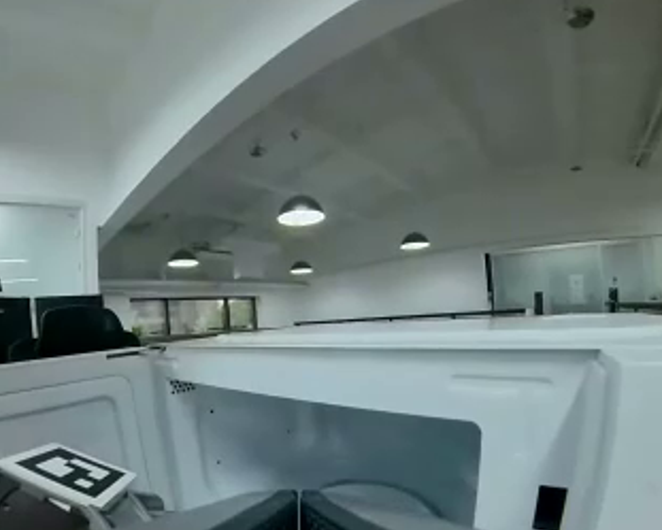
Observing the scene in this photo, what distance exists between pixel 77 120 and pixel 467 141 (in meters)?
4.792

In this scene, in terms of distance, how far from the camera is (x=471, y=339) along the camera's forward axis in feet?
0.438

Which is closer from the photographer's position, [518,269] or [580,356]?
[580,356]

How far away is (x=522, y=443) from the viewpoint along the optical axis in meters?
0.109

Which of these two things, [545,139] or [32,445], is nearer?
[32,445]

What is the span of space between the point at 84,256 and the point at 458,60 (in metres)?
4.133

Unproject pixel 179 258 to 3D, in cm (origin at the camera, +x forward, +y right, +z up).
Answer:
(528.2, -259.3, 18.4)

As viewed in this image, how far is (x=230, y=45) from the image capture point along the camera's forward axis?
5.322 ft

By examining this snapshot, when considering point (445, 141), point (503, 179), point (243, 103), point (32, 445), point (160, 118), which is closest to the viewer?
point (32, 445)

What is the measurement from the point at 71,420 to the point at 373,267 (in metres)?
6.406

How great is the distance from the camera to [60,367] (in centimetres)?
20.5

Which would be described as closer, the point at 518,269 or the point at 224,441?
the point at 224,441

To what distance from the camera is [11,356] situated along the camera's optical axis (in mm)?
765

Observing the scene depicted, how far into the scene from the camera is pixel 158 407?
0.866 ft

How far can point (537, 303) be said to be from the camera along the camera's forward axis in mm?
5279

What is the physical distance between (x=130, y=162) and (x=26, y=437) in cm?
289.4

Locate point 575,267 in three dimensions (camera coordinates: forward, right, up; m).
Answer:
(5.114, 4.326, 0.151)

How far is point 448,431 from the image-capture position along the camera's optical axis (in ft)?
1.221

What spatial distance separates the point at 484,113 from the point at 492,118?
16.3cm

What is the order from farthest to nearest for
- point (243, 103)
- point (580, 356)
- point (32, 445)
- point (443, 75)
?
1. point (443, 75)
2. point (243, 103)
3. point (32, 445)
4. point (580, 356)

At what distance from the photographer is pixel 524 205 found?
528.4cm

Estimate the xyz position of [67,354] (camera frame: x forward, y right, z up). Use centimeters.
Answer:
(90.6, -94.4, -27.5)

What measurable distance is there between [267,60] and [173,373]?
1.502m
